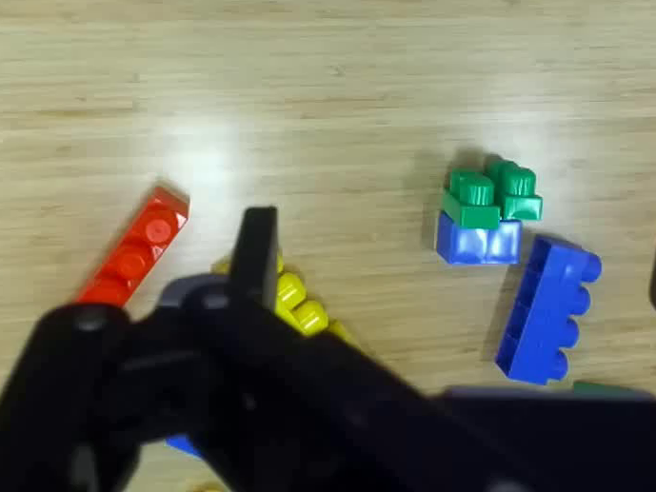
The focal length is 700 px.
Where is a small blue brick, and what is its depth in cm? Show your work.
Pixel: (563, 266)
Endpoints: (514, 303), (576, 324)
Size in the image = √((576 − 514)² + (324 − 303)²) = 65 px
Real size ≈ 5.9 cm
Distance = focal length × real size / size in the image = 700 × 5.9 / 65 = 63.5 cm
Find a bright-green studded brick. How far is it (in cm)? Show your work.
Pixel: (470, 207)
Endpoints: (470, 228), (473, 172)
Size in the image = √((473 − 470)² + (228 − 172)²) = 56 px
Real size ≈ 4.5 cm
Distance = focal length × real size / size in the image = 700 × 4.5 / 56 = 56.2 cm
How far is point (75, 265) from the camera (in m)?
0.56
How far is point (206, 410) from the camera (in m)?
0.12
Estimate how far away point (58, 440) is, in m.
0.08
